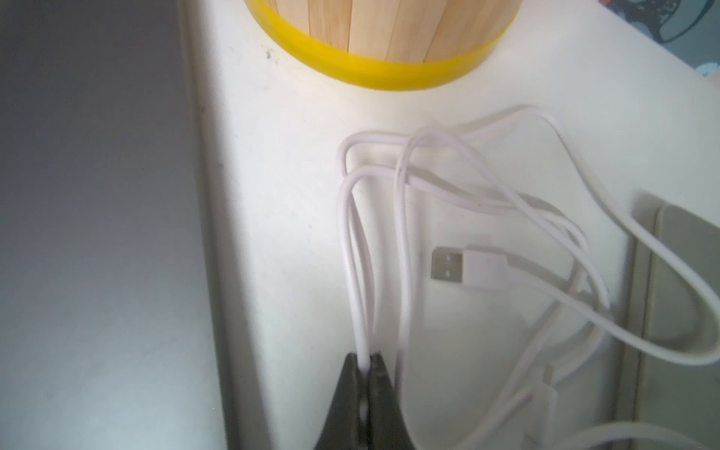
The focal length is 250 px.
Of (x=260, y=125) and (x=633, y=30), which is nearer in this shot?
(x=260, y=125)

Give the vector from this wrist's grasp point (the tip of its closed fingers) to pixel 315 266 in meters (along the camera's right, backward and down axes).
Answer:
(-0.019, -0.009, -0.034)

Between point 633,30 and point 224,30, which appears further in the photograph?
point 633,30

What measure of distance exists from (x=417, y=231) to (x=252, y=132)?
0.281ft

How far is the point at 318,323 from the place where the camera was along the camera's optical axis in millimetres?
99

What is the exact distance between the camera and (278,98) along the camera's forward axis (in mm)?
121

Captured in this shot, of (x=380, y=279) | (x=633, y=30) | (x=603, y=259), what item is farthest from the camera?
(x=633, y=30)

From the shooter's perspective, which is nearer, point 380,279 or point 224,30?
point 380,279

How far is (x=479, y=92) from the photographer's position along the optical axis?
0.463 feet

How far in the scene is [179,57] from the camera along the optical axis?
0.109 meters

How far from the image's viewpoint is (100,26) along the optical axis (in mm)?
107

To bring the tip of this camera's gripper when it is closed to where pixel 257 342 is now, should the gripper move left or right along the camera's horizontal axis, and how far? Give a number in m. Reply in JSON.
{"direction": "left", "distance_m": 0.038}

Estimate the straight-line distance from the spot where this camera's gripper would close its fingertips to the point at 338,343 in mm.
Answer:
12

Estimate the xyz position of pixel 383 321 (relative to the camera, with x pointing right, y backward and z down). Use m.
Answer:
(0.010, -0.101, 0.036)

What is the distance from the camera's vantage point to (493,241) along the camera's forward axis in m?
0.118

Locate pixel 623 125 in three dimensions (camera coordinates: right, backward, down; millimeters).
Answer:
(160, -152, -55)

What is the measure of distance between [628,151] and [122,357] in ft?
0.835

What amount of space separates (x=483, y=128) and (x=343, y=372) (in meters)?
0.127

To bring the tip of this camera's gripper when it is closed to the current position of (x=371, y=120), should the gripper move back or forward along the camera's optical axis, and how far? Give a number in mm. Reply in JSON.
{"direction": "forward", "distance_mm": 31}

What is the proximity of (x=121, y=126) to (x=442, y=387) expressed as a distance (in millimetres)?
157

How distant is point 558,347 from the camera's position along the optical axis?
0.110 meters

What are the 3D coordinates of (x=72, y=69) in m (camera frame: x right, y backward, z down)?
(-0.115, -0.100, -0.057)

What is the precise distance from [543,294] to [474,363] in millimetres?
45

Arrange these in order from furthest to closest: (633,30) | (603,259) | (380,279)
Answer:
1. (633,30)
2. (603,259)
3. (380,279)

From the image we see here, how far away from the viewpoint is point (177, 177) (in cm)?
9.6

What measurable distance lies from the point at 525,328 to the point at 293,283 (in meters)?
0.101

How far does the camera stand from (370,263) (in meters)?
0.106
